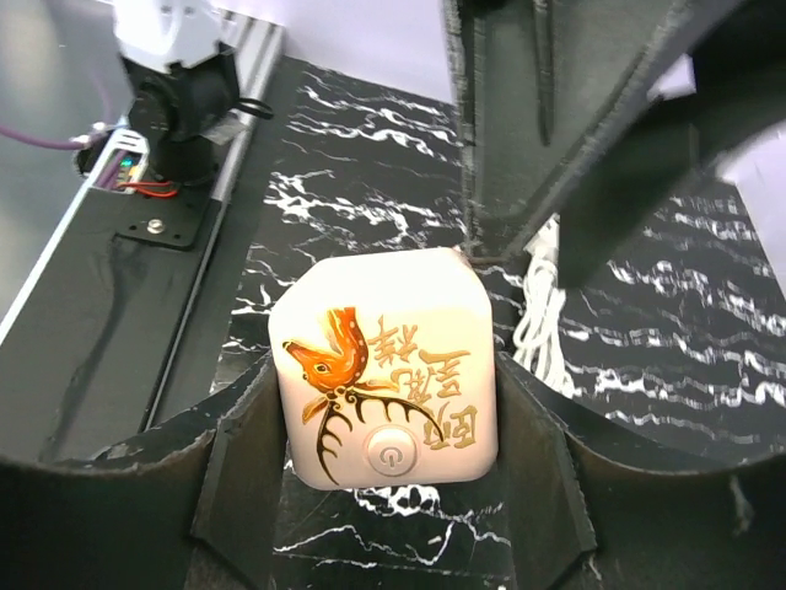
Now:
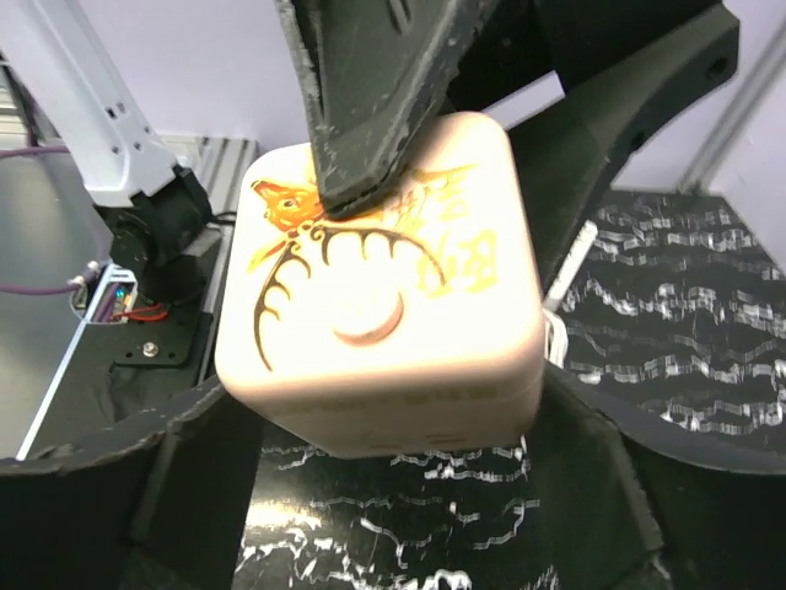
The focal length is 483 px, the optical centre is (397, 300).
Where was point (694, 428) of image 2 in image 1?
[661, 398]
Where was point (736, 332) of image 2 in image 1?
[718, 318]
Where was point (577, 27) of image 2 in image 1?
out of view
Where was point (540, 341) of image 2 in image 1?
moved
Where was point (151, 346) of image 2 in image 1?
[157, 223]
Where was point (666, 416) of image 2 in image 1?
[639, 383]
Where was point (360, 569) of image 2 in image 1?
hidden
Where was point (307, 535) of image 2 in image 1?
hidden
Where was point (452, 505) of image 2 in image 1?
hidden
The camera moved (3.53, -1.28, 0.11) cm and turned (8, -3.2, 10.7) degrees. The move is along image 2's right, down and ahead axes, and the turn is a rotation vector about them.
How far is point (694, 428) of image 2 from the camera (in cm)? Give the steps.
Same point in image 1: (661, 398)
Lens distortion: small
Corrected for the turn = (661, 398) rotated by (-8, 3.2, -10.7) degrees = (728, 417)
Shift in x = 728 - 694 = 34 px
Pixels from centre = 728 - 397 = 331 px
Depth = (focal length * move right - pixels from centre * move ahead) / shift = (483 * 3.53 - 331 * 0.11) / 34 = (1704.99 - 36.41) / 34 = 1668.58 / 34 = 49.1 cm
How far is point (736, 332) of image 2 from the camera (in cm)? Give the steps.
Same point in image 1: (718, 318)
Lens distortion: small
Corrected for the turn = (718, 318) rotated by (-8, 3.2, -10.7) degrees = (765, 322)
Shift in x = 765 - 736 = 29 px
Pixels from centre = 765 - 397 = 368 px
Depth = (focal length * move right - pixels from centre * move ahead) / shift = (483 * 3.53 - 368 * 0.11) / 29 = (1704.99 - 40.48) / 29 = 1664.51 / 29 = 57.4 cm
